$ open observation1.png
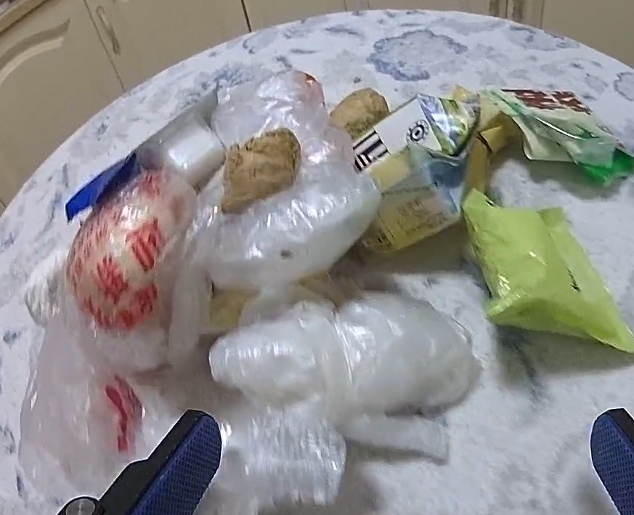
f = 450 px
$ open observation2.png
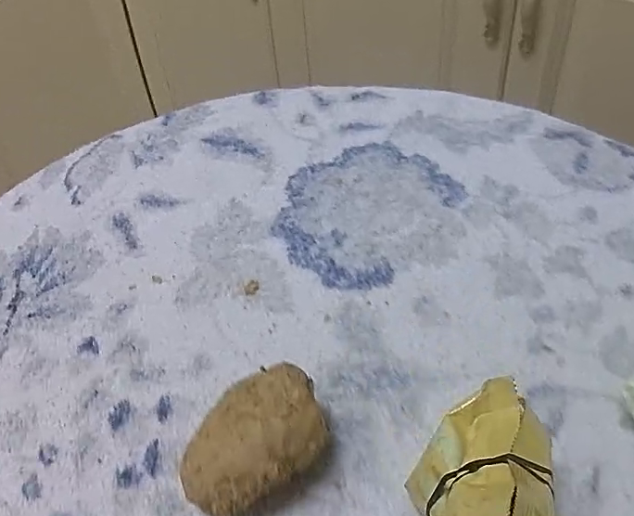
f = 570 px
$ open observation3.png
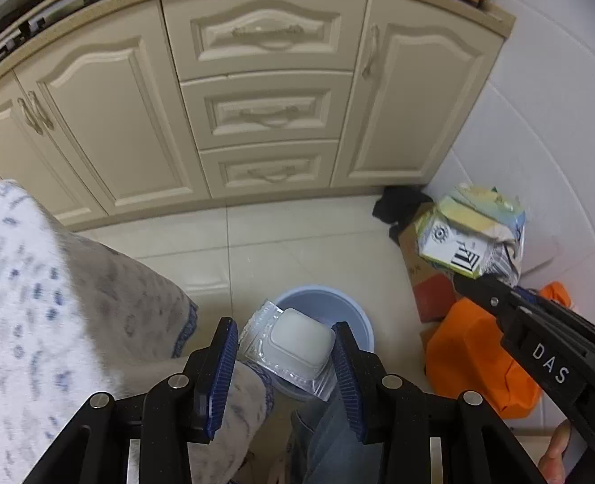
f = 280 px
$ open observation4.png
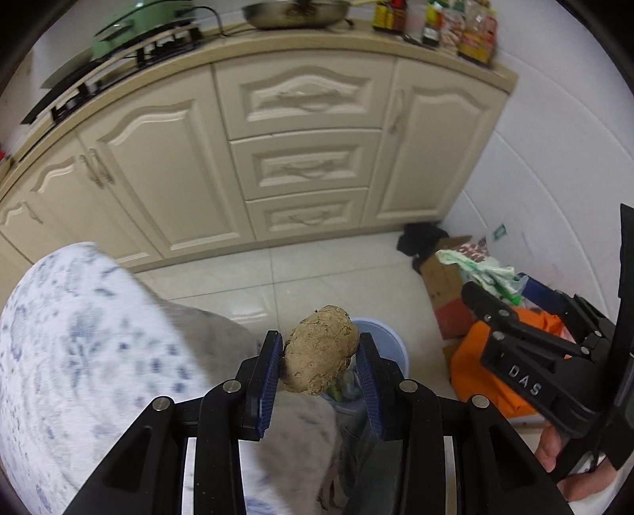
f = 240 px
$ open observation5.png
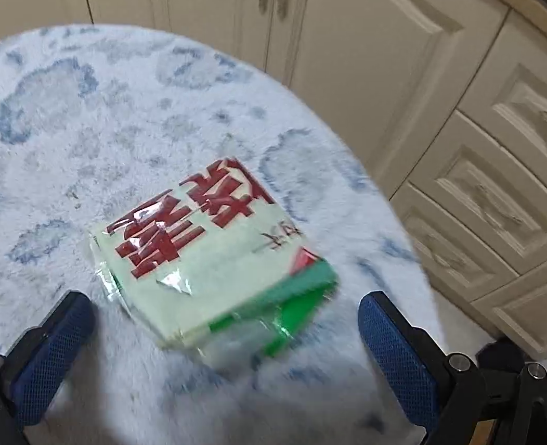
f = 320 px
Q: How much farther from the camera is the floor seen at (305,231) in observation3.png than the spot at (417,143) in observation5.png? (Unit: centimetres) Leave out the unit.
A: 36.2
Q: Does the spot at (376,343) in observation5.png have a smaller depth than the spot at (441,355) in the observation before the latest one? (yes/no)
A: Yes
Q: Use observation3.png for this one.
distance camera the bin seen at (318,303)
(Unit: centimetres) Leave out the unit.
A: 65.0
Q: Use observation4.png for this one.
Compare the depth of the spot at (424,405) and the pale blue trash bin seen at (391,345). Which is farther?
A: pale blue trash bin seen at (391,345)
